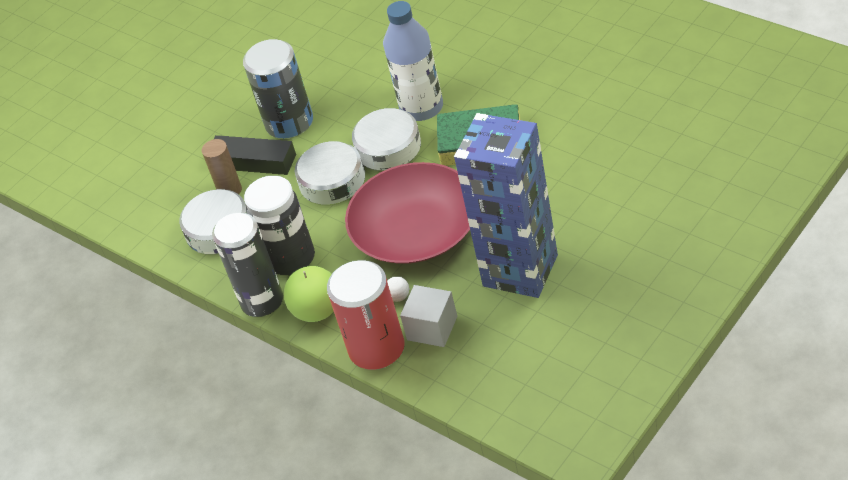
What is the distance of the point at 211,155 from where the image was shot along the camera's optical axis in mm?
1938

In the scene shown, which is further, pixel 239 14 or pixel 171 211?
pixel 239 14

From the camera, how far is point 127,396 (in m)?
2.785

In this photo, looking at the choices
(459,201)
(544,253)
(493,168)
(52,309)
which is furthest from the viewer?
(52,309)

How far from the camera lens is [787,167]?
1.867 meters

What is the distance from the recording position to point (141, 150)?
2.082m

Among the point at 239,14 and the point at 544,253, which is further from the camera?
the point at 239,14

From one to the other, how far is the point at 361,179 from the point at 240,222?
0.233m

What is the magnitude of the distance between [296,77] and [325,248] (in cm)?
23.7

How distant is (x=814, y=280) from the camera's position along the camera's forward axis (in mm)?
2697

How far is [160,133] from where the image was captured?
2098mm

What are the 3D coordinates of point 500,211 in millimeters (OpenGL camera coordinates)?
(84, 31, -1703)

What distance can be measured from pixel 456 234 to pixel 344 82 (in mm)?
343

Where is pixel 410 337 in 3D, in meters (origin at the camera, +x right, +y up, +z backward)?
(-0.015, -0.112, -1.783)

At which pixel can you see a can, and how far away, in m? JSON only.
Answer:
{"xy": [386, 138], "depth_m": 1.966}

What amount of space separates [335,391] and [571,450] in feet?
3.626

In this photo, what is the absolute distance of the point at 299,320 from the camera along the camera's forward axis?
72.34 inches

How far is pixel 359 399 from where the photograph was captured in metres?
2.693

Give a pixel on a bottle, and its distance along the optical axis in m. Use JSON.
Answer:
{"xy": [411, 64], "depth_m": 1.956}
